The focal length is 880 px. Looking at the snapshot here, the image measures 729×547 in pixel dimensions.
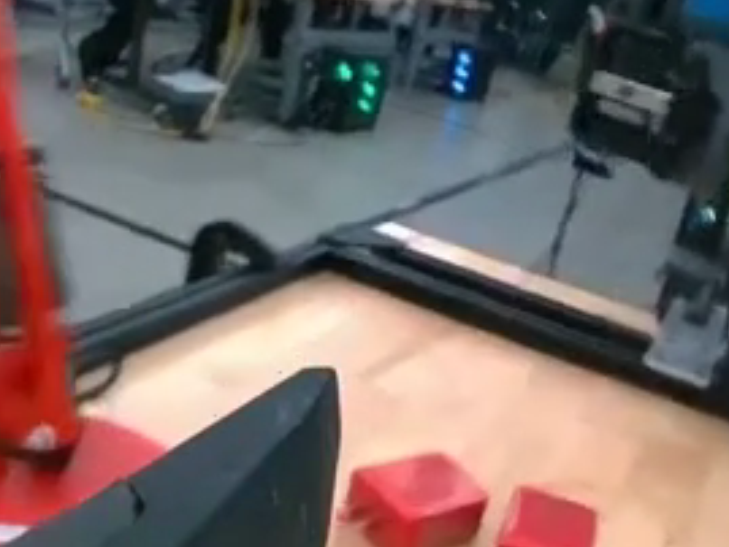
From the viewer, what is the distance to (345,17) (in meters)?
5.38

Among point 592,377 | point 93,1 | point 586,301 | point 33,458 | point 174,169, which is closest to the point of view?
point 33,458

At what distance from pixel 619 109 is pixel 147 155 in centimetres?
377.1

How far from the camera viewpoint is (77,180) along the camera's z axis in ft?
11.44

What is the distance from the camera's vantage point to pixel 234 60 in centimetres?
493.0

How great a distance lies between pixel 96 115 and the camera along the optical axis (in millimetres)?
4431

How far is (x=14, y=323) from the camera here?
1.142ft

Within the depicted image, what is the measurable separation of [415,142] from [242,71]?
108.2 centimetres

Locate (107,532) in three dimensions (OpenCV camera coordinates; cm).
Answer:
(-1.9, 1.9, 7.0)

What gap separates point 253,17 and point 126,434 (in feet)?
15.58

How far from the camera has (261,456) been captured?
0.270 feet

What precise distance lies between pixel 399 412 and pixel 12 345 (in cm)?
25.8

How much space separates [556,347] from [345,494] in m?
0.28

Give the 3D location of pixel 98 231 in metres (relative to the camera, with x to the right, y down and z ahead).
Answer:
(-0.871, -0.144, 3.069)

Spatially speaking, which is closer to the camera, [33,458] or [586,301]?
[33,458]

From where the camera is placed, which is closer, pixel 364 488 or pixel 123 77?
pixel 364 488

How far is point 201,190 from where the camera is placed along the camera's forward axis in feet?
12.12

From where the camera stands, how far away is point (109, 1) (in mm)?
4724

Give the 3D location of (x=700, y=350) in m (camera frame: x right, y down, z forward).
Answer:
(0.271, 0.062, 0.680)

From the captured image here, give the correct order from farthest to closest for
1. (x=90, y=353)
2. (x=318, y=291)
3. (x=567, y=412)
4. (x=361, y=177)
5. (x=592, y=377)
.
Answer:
1. (x=361, y=177)
2. (x=318, y=291)
3. (x=592, y=377)
4. (x=567, y=412)
5. (x=90, y=353)

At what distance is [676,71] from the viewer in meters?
0.36

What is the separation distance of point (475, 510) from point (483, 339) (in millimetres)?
253

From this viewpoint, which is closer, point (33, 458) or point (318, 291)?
point (33, 458)
